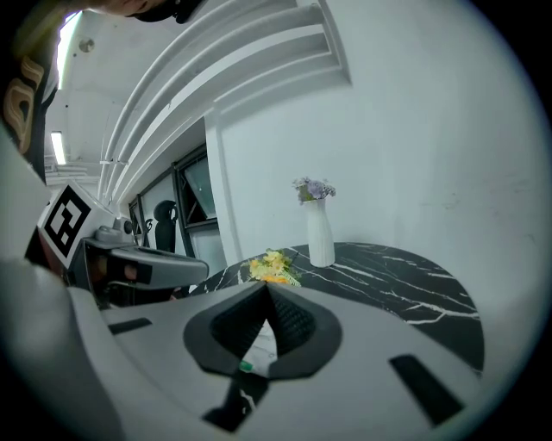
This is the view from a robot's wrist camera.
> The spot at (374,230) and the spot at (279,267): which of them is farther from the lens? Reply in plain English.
Looks like the spot at (374,230).
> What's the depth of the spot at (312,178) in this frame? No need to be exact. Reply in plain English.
I'd say 67 centimetres.
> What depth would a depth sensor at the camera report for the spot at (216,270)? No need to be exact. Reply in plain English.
Maybe 148 centimetres.
